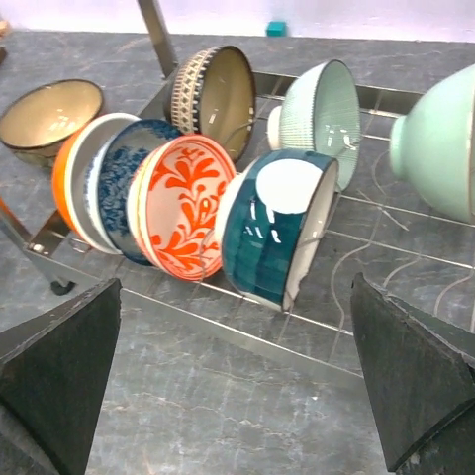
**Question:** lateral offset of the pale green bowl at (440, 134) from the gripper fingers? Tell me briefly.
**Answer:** My estimate is 5.5 inches right.

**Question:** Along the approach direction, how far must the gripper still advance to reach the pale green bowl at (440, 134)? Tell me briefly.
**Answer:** The pale green bowl at (440, 134) is 6.2 inches ahead.

